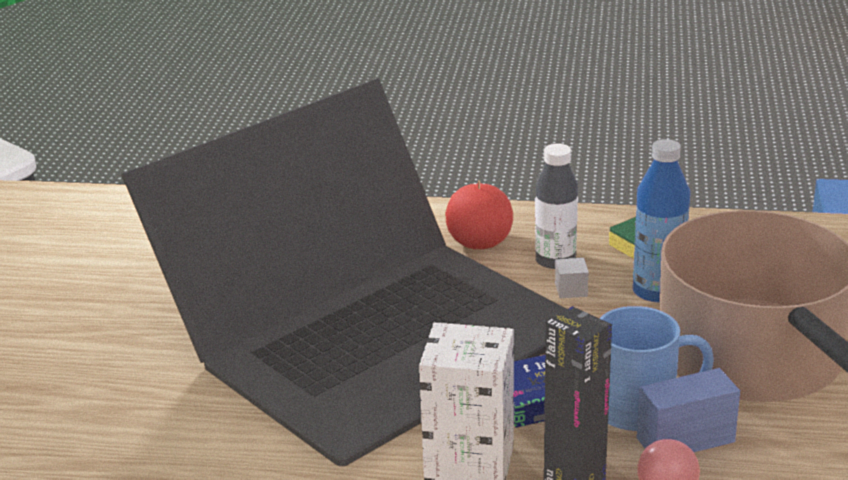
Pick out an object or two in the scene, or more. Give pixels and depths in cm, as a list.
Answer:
- box [467,402]: 126.3 cm
- mug [643,363]: 134.3 cm

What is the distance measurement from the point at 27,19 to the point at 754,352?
11.454ft

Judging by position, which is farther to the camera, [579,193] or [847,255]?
[579,193]

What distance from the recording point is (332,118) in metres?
1.631

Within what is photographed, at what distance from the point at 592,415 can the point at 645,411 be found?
0.398ft

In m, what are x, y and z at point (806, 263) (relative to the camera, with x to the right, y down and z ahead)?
(0.418, 0.026, 1.525)

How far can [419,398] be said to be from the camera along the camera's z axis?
55.97 inches

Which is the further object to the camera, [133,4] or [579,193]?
[133,4]

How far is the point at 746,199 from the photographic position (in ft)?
10.539

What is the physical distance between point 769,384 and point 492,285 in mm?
349

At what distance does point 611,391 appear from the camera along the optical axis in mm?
1373

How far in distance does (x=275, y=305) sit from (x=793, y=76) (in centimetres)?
260.5

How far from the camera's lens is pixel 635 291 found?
1.602 meters

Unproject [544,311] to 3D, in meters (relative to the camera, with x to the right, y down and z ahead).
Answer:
(0.134, 0.080, 1.556)

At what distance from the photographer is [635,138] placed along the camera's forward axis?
3.510 meters

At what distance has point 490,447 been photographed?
1.284 metres

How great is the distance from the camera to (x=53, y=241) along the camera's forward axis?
1756 mm

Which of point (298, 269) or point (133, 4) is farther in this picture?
point (133, 4)
